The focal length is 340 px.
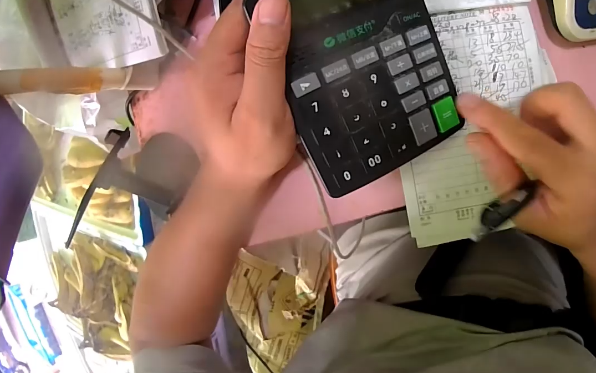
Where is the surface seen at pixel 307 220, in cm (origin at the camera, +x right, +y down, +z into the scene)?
(0.8, 2.9, 30.3)

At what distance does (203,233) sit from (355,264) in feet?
0.934

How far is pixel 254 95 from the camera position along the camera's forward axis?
18.9 centimetres

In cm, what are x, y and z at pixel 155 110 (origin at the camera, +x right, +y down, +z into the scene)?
(-15.6, -7.6, 33.9)

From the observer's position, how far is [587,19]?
6.23 inches

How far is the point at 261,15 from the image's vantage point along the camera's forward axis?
17.3 centimetres

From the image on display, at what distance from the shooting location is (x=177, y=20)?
0.301m

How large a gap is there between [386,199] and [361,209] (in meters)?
0.023

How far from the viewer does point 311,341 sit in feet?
1.101

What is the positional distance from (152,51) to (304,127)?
5.88 inches

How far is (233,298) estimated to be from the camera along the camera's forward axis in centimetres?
83.0

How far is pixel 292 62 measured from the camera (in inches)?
7.95

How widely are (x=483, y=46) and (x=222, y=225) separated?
0.808ft

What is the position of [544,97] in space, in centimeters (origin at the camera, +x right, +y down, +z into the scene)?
(14.3, -5.1, 15.9)

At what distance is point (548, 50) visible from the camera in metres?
0.208

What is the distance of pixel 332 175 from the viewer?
0.755 feet
